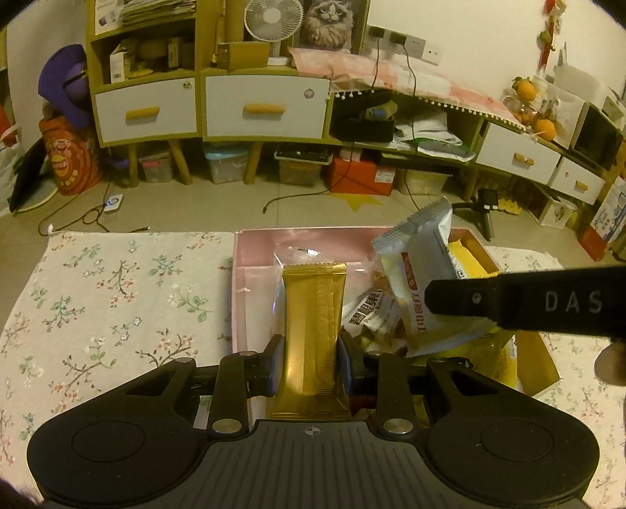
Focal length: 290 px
### Could you estimate how far point (345,194) is from the camera?
101.8 centimeters

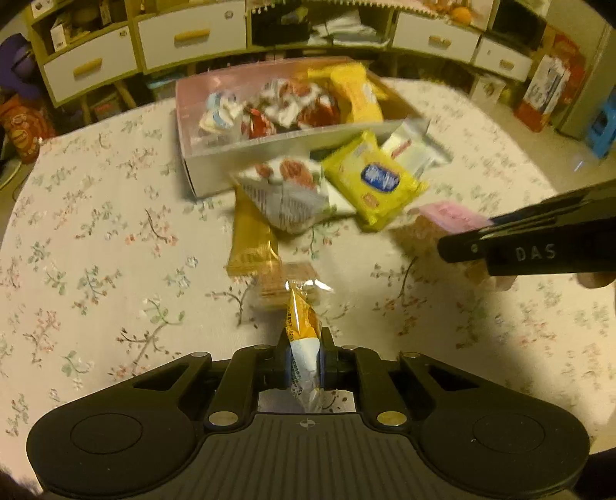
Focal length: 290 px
### Could you estimate how far point (514,321) is from the camera?
20.3 centimeters

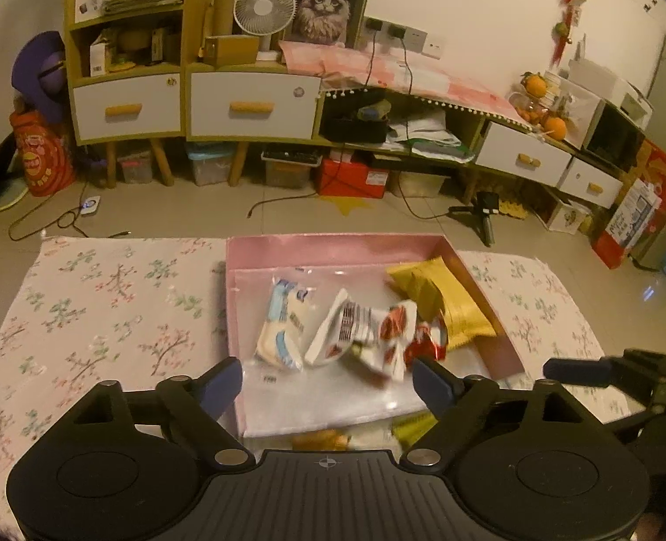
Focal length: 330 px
### Could you estimate how far point (559,105) is from the camera?
105.4 centimeters

